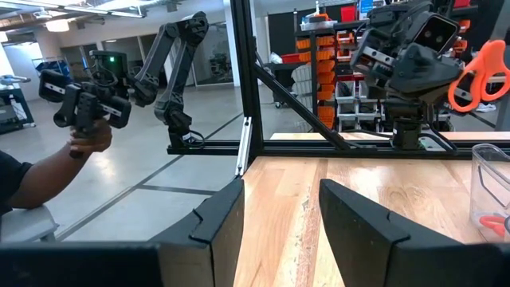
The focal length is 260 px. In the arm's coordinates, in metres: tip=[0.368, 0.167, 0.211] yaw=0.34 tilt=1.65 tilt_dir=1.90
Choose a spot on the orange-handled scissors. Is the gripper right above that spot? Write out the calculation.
Orange-handled scissors: at (488, 64)
Going straight down, the gripper lands: below the picture
Gap right in the picture ≈ 0.233 m
Gap up in the picture ≈ 0.175 m
Picture right, in the arm's axes = (cos(yaw), sin(yaw)) = (cos(0.34), sin(0.34)) = (0.943, 0.333)
Picture up, in the arm's axes = (-sin(yaw), cos(yaw)) = (-0.333, 0.943)
Move = gap right * picture right + gap up * picture up = 0.233 * (0.943, 0.333) + 0.175 * (-0.333, 0.943) = (0.161, 0.243) m
New position = tip + move = (0.368, 0.167) + (0.161, 0.243) = (0.529, 0.410) m
Distance to move = sqrt(0.161^2 + 0.243^2) = 0.291 m
Lined up (within 0.02 m)? 0.291 >= 0.02, so no
